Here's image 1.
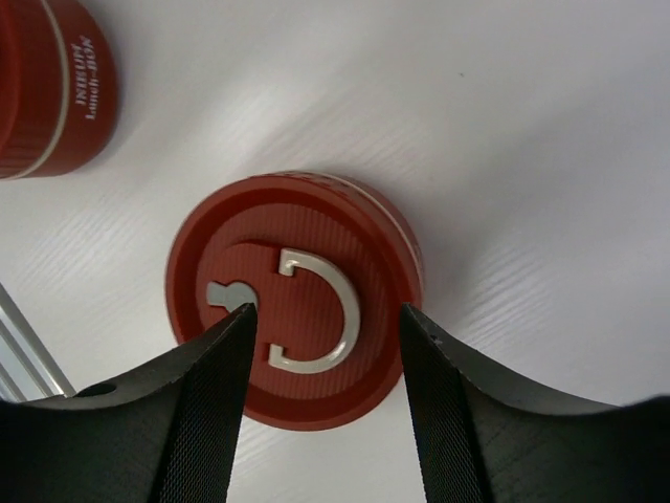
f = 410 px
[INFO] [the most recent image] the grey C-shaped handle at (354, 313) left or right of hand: right
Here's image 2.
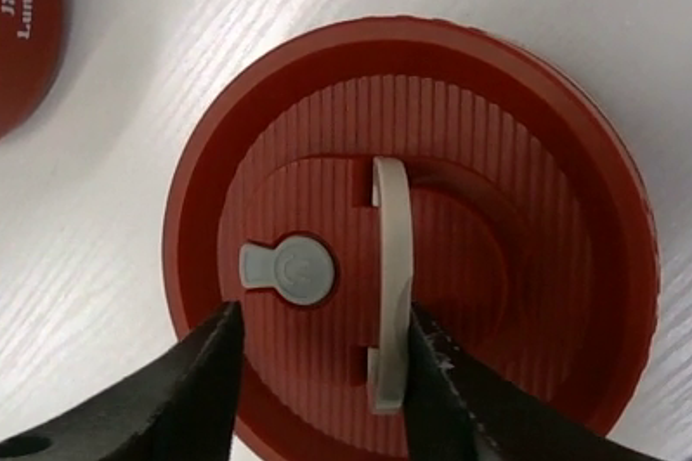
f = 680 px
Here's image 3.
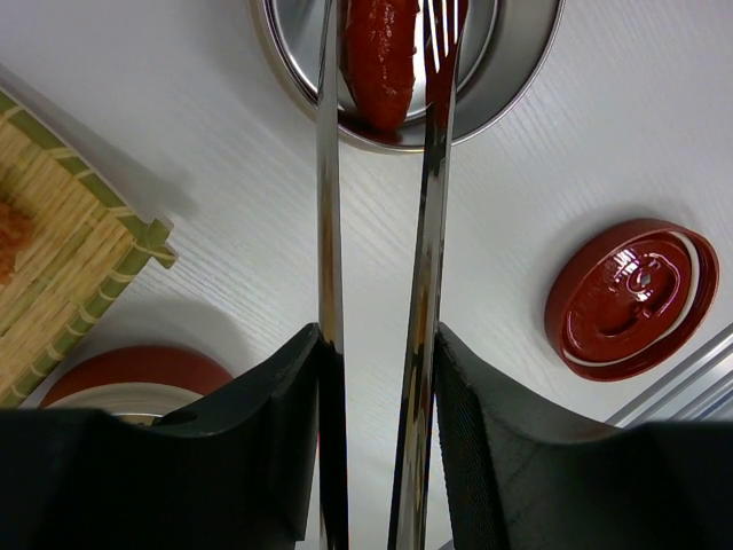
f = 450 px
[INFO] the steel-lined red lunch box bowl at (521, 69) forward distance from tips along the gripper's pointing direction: 115 millimeters
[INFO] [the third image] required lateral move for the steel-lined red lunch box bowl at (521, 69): right
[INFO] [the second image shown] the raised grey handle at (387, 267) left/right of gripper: right
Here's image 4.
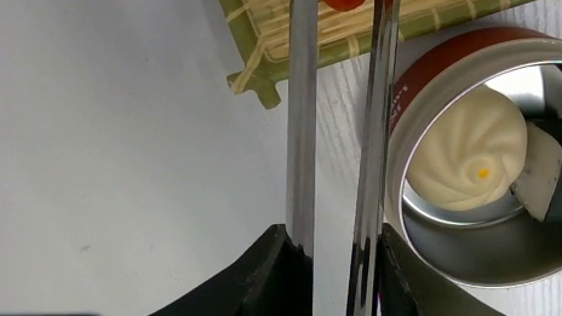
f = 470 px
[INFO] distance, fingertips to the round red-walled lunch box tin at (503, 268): 122 millimeters
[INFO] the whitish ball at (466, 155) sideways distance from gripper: 58 millimeters to the right
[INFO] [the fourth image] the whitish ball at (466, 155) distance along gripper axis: 55 millimeters
